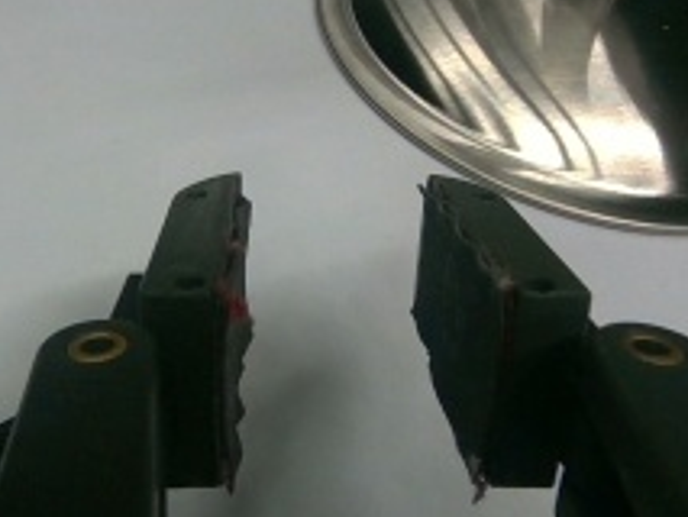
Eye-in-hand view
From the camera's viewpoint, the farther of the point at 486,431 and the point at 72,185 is the point at 72,185.
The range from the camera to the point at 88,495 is 0.051 m.
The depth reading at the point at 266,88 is 0.168 m.
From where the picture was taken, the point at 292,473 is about 0.116 m away.
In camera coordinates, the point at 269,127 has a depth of 0.161 m.
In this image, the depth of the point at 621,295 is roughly 0.151 m.
